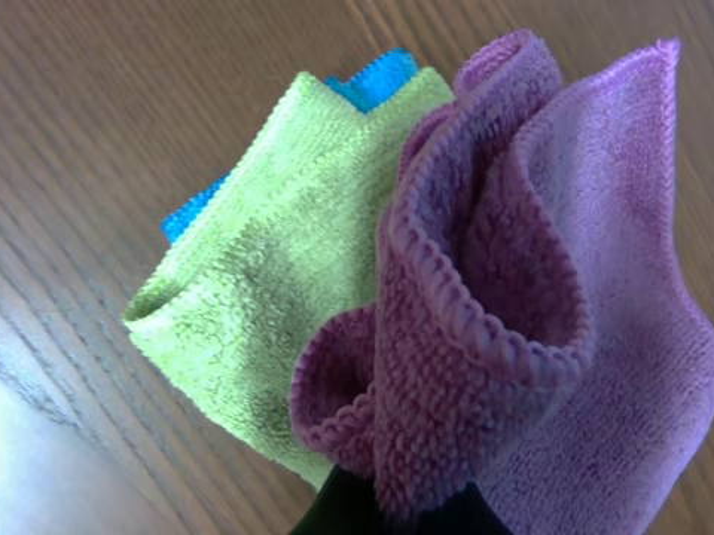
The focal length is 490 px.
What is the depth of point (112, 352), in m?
0.174
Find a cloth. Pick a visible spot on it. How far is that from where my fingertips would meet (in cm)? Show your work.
Where the fingertips would meet: pixel (385, 439), depth ≈ 9.5 cm
Cloth: pixel (265, 268), depth ≈ 14.0 cm
Ahead = object depth - fingertip depth = 14.0 - 9.5 = 4.5 cm
Right of the fingertips ≈ -3.5 cm
Down from the fingertips ≈ -3.4 cm
Total distance = √(ahead² + right² + down²) = √(4.5² + (-3.5)² + (-3.4)²) = 6.6 cm
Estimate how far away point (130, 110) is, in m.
0.180
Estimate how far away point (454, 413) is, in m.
0.066
